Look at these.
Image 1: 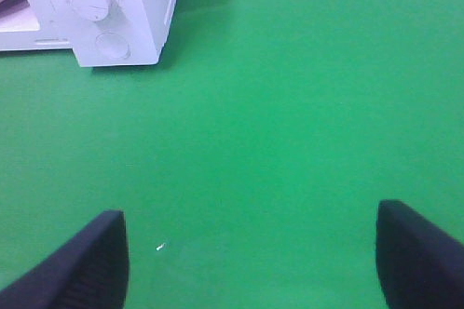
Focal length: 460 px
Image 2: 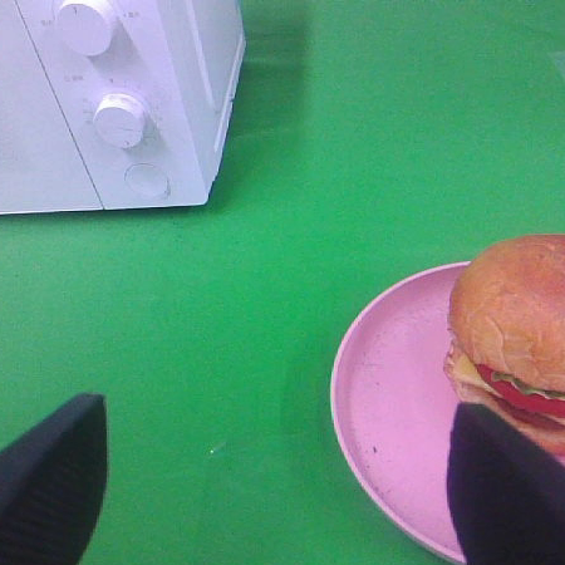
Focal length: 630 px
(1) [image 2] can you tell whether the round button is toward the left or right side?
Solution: Left
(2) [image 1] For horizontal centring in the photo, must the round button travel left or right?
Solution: Right
